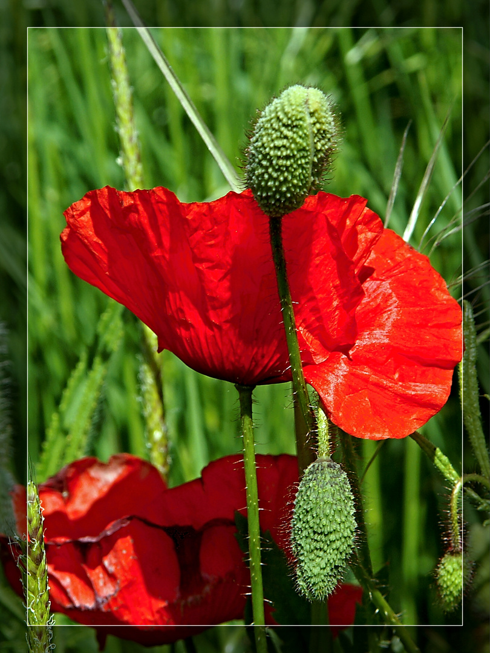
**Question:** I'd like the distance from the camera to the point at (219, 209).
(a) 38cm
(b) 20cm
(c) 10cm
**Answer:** b

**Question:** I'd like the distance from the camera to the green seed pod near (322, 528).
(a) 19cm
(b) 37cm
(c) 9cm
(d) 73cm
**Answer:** a

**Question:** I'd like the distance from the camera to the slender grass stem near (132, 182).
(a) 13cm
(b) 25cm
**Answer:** b

